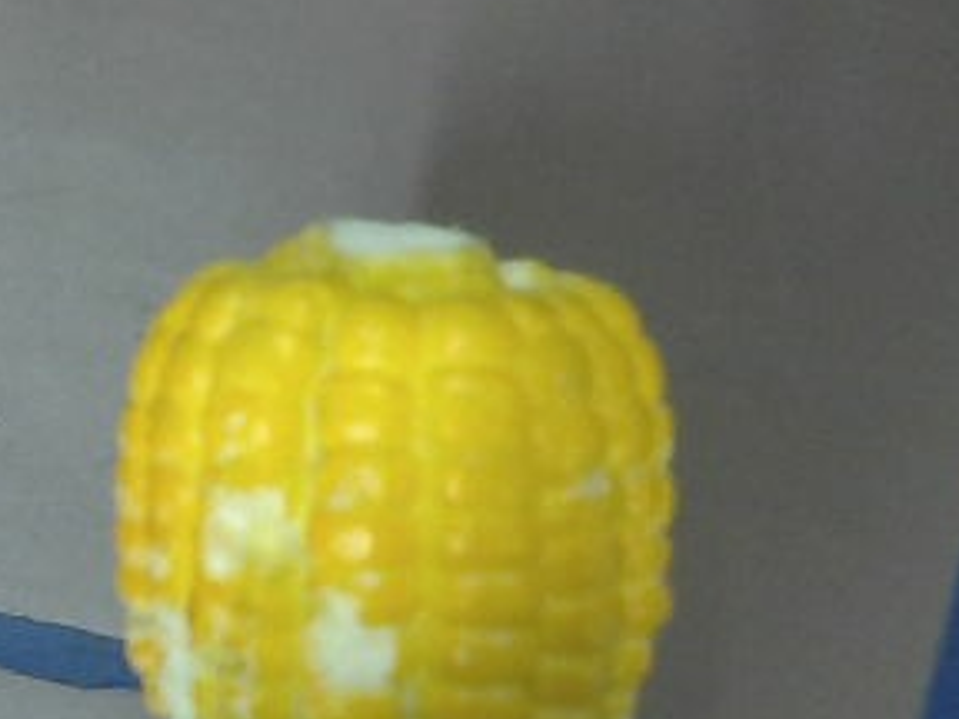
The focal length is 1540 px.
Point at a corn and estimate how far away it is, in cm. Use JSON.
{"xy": [397, 497], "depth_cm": 12.9}
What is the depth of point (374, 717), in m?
0.129
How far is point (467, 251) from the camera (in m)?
0.144
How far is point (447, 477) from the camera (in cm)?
13.0
